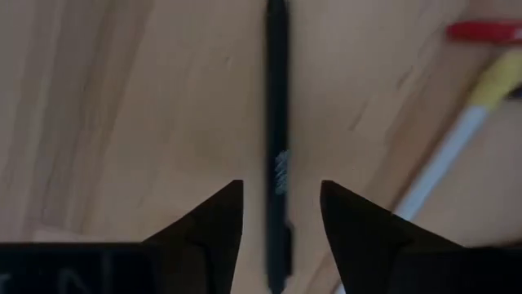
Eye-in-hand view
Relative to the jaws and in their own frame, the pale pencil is 7.4 cm right, 1.1 cm up and 1.7 cm forward.
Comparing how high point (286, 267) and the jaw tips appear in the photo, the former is lower.
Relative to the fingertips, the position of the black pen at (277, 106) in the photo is higher.
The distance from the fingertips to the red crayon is 10.1 cm.
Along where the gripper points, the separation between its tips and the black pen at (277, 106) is 0.5 cm.
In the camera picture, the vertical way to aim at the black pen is up.
